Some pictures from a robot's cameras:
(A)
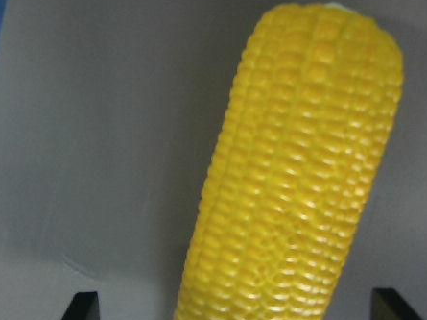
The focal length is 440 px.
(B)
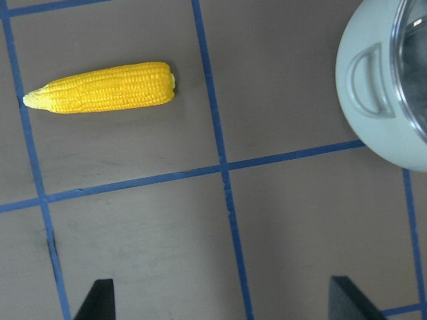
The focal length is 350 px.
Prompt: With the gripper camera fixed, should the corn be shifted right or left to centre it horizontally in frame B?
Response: Right

